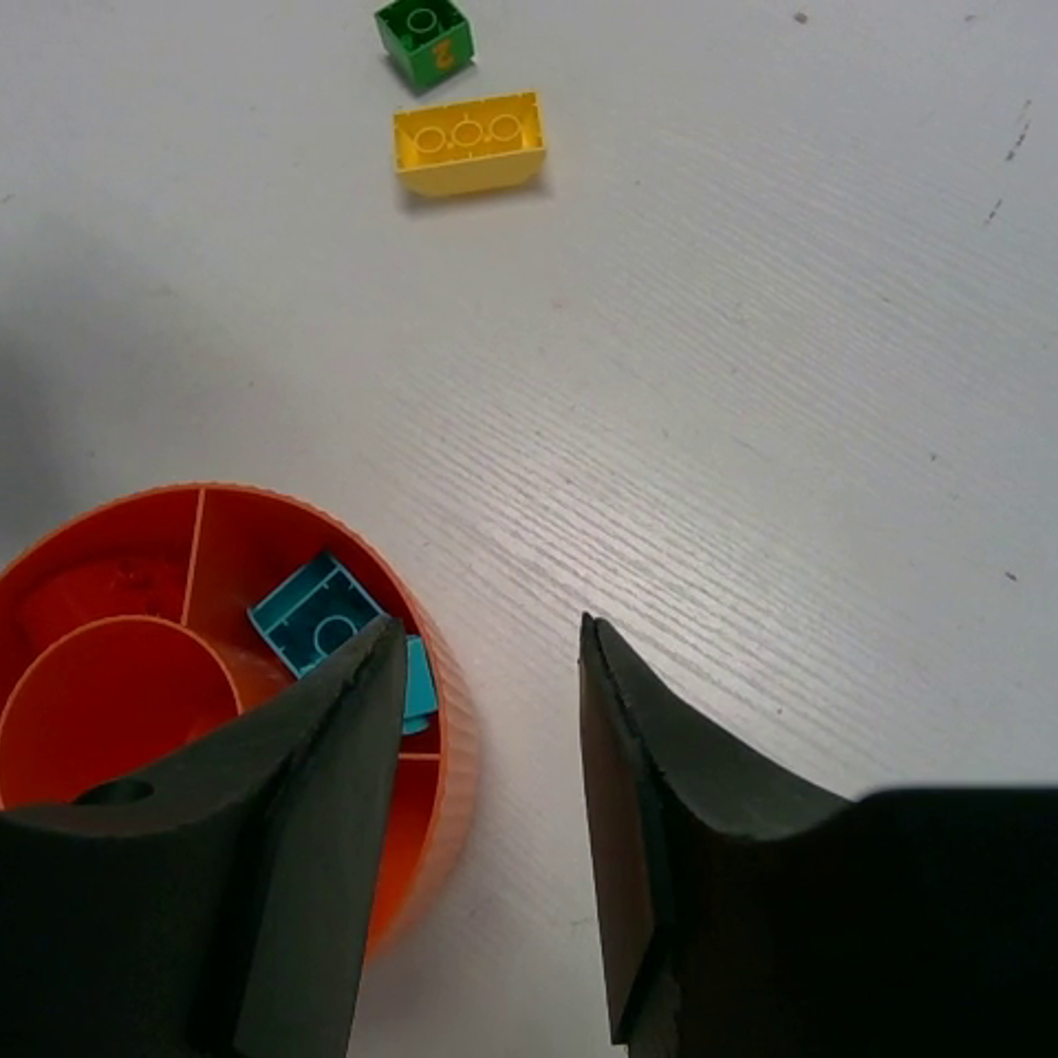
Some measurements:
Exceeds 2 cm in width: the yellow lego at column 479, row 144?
Yes
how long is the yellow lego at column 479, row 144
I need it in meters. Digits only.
0.06
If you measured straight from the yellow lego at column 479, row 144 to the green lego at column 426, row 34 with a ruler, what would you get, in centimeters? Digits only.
7
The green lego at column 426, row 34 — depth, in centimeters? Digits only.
38
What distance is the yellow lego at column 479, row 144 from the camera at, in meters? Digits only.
0.36
